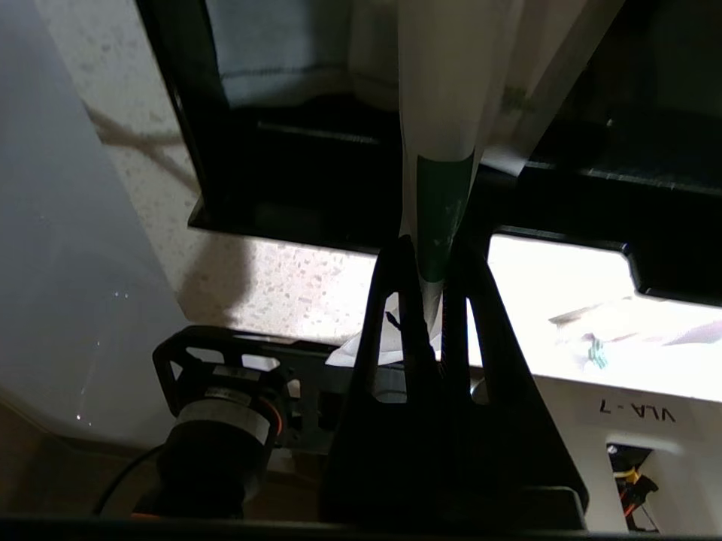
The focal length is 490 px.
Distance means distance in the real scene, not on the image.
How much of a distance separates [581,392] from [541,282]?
218 millimetres

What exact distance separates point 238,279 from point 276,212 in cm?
12.3

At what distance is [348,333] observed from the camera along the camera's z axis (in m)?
0.287

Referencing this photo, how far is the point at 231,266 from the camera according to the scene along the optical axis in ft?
0.826

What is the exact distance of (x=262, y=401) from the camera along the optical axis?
0.423 metres

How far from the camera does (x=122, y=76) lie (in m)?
0.156

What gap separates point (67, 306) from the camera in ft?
4.052

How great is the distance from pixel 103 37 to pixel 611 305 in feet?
0.744

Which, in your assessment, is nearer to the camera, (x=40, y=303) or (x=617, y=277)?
(x=617, y=277)

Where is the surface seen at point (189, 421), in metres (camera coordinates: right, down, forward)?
(-0.137, 0.121, 0.399)

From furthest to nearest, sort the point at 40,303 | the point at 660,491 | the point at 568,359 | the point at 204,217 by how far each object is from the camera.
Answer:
the point at 40,303
the point at 660,491
the point at 568,359
the point at 204,217

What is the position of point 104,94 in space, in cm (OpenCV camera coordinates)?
(-8.3, -5.7, 16.3)

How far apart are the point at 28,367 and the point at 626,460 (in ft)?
4.388

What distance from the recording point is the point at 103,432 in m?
1.602

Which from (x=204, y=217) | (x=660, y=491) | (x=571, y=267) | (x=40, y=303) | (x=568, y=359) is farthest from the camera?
(x=40, y=303)

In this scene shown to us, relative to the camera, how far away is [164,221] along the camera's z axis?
0.229 meters

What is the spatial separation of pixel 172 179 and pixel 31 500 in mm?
1812

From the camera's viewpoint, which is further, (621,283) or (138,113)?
(621,283)

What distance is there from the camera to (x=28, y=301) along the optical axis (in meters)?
1.148

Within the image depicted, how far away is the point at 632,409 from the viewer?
383 mm

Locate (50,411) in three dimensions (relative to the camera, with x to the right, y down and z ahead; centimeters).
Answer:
(-86.3, 39.3, 139.4)

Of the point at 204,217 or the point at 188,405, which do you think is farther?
the point at 188,405

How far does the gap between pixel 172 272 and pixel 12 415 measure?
1408 mm
